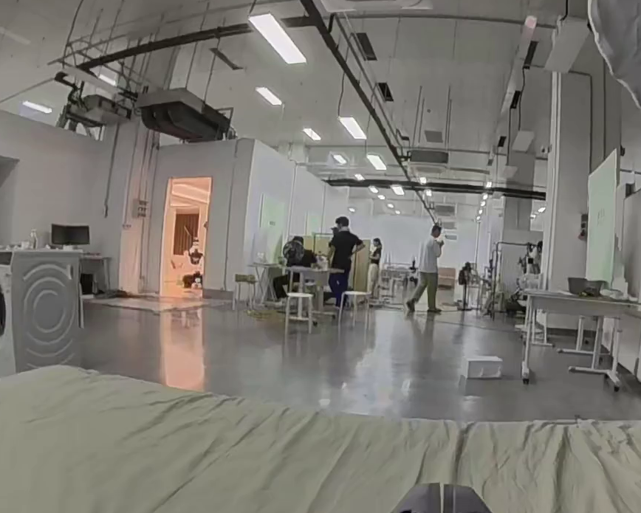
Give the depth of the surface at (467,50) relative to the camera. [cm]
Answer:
629.4 centimeters
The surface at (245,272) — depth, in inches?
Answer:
288.3 inches
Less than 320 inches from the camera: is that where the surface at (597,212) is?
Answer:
yep
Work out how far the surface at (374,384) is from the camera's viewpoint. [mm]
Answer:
2950 millimeters
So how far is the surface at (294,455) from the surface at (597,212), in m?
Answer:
4.224 meters
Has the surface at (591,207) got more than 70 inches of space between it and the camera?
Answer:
yep
